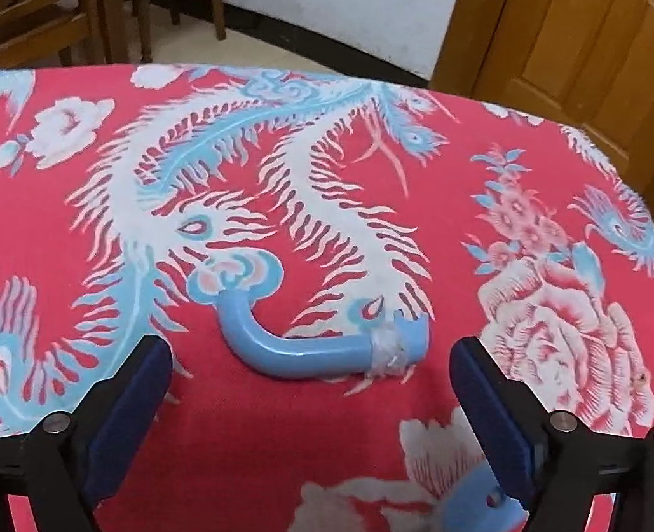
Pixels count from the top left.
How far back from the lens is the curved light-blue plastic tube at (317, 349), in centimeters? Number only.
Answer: 12.7
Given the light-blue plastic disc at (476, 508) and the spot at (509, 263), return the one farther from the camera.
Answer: spot at (509, 263)
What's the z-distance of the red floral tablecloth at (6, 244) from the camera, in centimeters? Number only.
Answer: 14.0
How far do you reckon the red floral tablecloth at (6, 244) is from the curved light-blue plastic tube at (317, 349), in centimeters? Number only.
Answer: 15.3
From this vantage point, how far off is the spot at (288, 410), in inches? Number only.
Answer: 5.0
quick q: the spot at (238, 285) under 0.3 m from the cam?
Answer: yes
